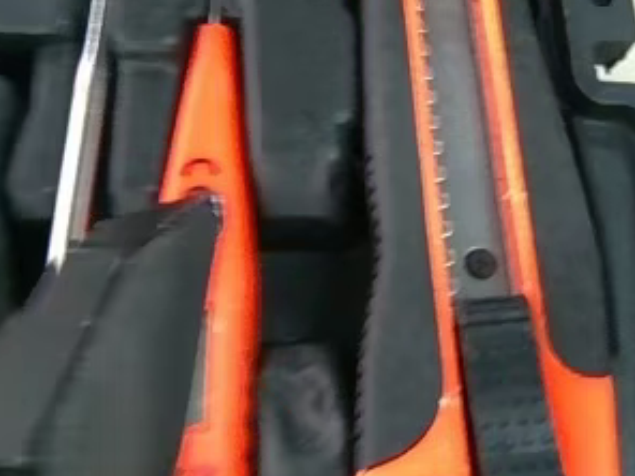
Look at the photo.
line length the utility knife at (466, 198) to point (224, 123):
0.041 m
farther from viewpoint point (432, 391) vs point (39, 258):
point (39, 258)
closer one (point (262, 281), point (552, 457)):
point (552, 457)
